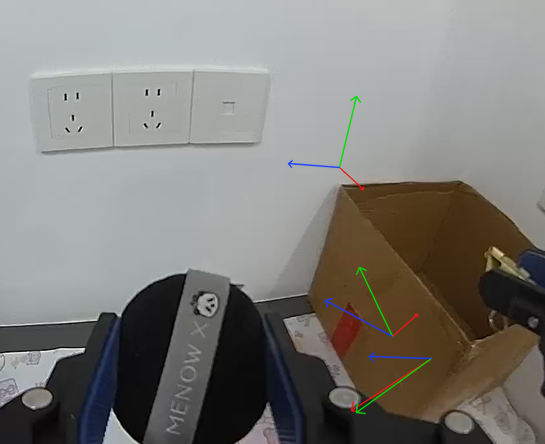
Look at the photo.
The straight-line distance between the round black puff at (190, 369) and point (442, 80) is 55.2cm.
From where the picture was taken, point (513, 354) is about 45.0cm away.
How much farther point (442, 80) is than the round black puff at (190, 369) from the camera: 41.6cm.
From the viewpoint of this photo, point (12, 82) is 31.3cm away.
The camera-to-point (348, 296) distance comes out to 54.2cm.
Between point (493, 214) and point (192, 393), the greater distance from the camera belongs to point (493, 214).
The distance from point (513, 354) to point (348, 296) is 25.7cm.
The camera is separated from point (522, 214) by 53.6cm.
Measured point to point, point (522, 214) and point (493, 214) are 5.7cm apart.
